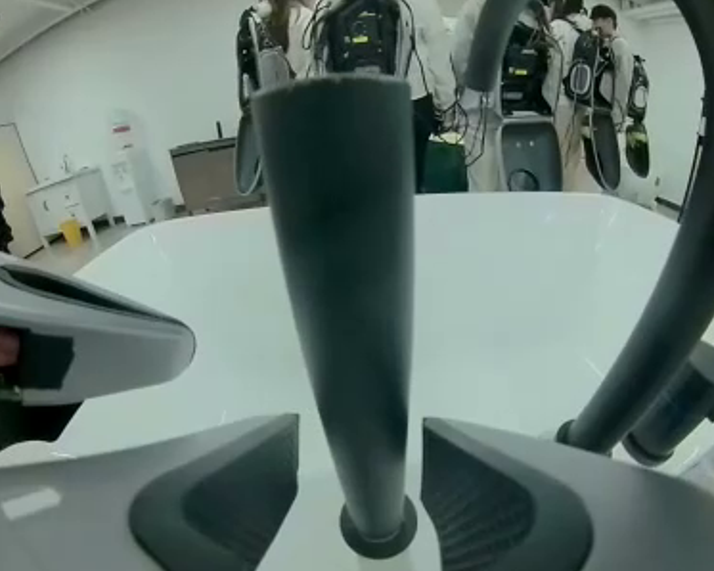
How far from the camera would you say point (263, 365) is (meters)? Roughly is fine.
0.75 meters, roughly.
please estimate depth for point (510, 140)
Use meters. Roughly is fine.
It's roughly 1.01 meters from the lens.
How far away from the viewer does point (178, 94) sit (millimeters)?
2331 millimeters from the camera.
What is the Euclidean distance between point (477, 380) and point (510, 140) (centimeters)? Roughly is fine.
They're about 93 centimeters apart.
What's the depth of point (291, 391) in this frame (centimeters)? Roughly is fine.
About 74 centimeters.
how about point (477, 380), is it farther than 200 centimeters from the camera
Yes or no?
No.
